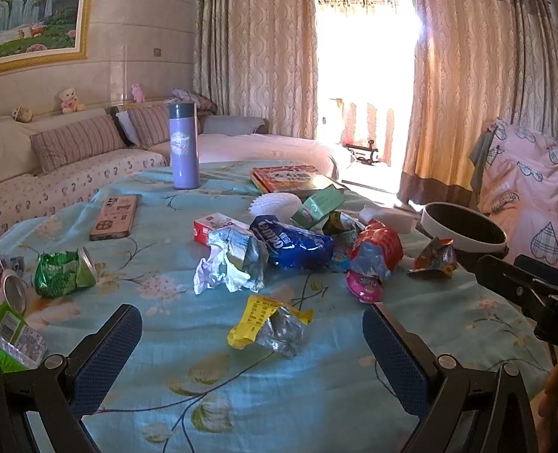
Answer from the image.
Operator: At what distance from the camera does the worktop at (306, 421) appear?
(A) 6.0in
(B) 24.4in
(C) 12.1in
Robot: A
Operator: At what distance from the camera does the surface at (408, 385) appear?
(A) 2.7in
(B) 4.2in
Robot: A
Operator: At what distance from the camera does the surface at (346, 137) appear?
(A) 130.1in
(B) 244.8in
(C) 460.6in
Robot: A
